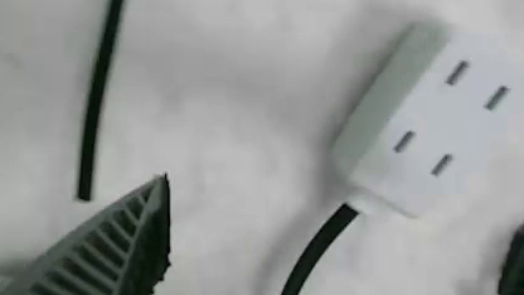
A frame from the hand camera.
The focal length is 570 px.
depth to the white rectangular plastic outlet socket at [445, 98]: 5.7 inches.
the white rectangular plastic outlet socket at [445, 98] width estimate: 1.4 inches.
